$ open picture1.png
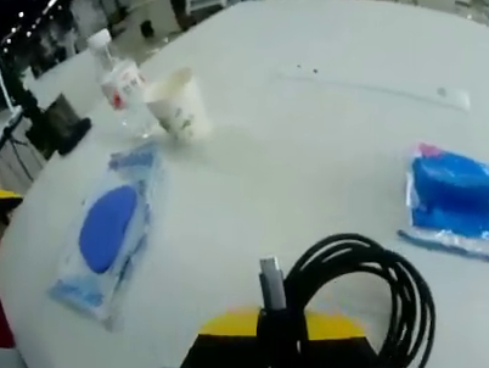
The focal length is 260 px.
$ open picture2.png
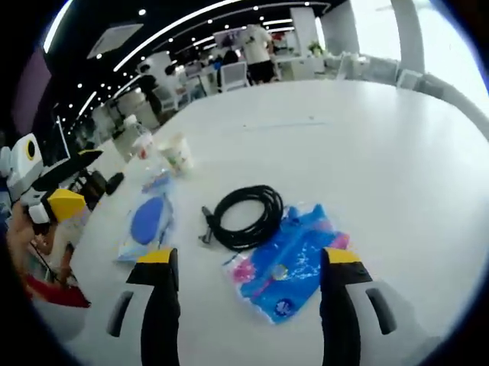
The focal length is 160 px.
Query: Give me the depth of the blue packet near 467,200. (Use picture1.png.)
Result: 156 mm
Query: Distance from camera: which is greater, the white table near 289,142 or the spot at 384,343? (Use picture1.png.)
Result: the white table near 289,142
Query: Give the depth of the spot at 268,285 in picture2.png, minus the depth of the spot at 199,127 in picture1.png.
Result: -169 mm
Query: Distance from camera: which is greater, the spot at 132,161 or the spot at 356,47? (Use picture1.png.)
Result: the spot at 356,47
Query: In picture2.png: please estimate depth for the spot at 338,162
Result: 264 mm
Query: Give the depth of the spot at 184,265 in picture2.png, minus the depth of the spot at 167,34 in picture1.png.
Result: -3493 mm
